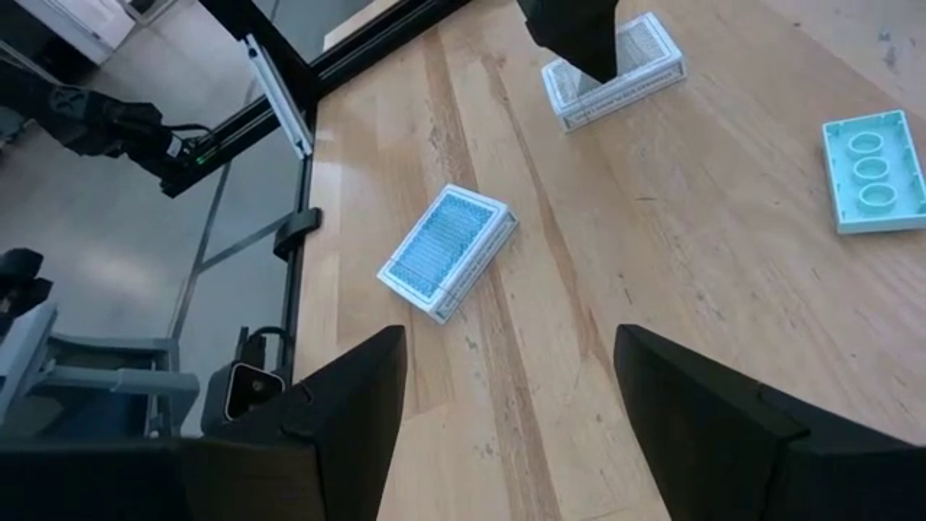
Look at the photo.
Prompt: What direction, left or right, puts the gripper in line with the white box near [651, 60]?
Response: right

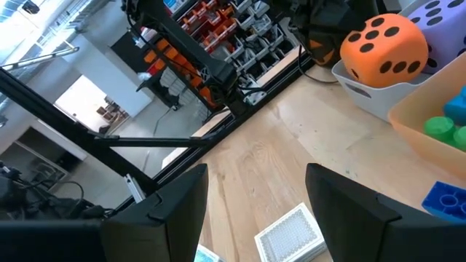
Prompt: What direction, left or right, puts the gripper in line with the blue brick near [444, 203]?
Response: right

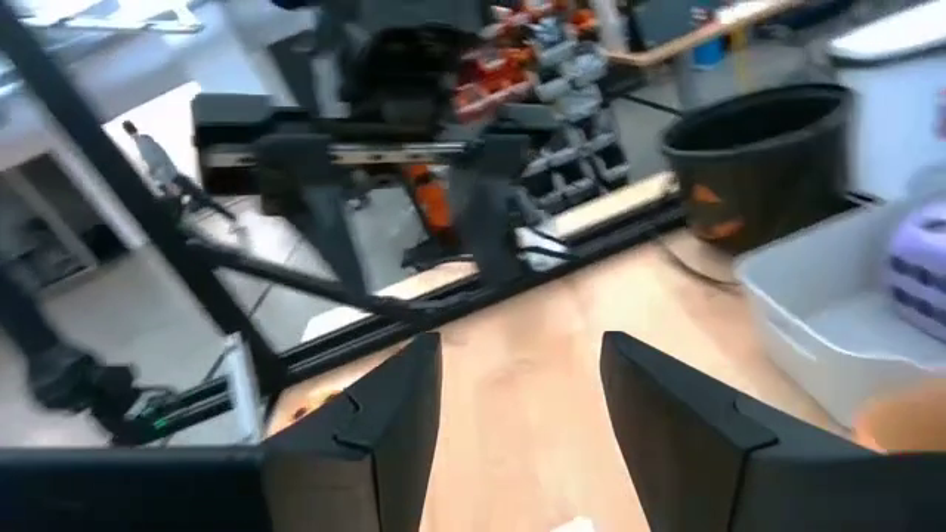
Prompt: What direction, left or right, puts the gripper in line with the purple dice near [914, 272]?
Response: right

